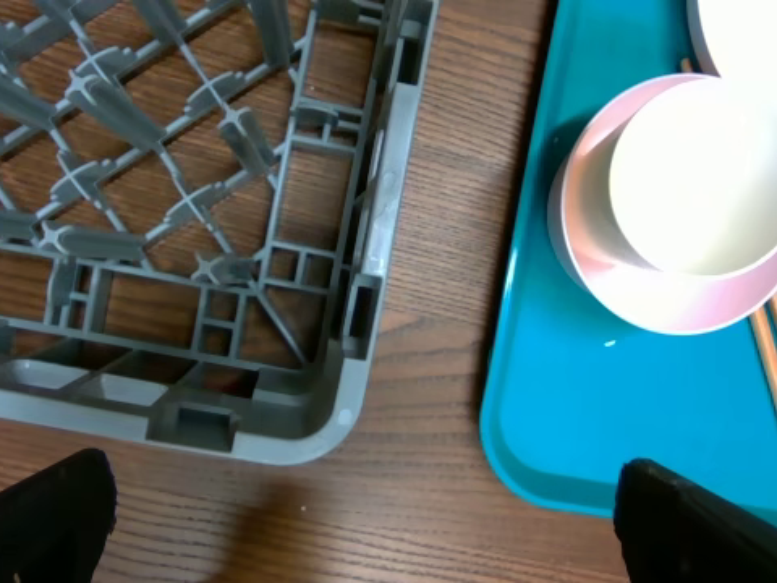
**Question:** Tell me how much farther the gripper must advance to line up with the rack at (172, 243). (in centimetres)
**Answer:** 18.6

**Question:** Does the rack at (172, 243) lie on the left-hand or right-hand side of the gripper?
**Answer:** left

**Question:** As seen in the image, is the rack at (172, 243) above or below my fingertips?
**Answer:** above

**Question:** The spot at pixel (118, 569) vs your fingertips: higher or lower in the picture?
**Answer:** lower

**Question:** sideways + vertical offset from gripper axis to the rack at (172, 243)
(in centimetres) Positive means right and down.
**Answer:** [-10.1, 2.5]

